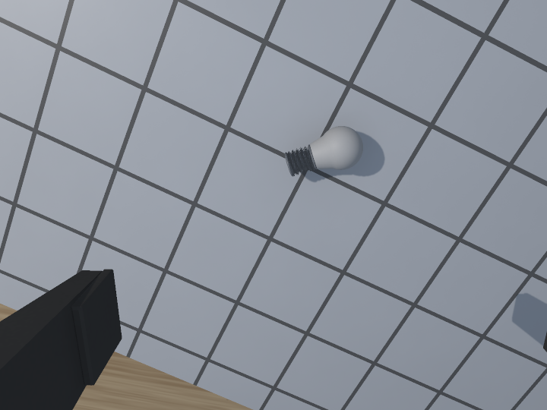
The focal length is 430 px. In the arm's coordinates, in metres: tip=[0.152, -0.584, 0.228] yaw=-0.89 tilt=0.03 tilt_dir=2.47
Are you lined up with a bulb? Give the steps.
Bulb: pixel (327, 152)
Going straight down, the gripper lands at: (311, 145)
Error right in the picture ≈ 0.010 m
Error up in the picture ≈ -0.003 m
Picture right, in the arm's axes = (cos(yaw), sin(yaw)) = (cos(-0.89), sin(-0.89)) = (0.629, -0.777)
Picture up, in the arm's axes = (-sin(yaw), cos(yaw)) = (0.777, 0.629)
Move = error right × picture right + error up × picture up = 0.010 × (0.629, -0.777) + (-0.003) × (0.777, 0.629) = (0.004, -0.010) m
Goal = tip + move = (0.152, -0.584) + (0.004, -0.010) = (0.156, -0.594) m
Length of the move = √(0.004² + (-0.010)²) = 0.011 m
Lined up (within 0.02 m)? 0.011 < 0.02, so yes
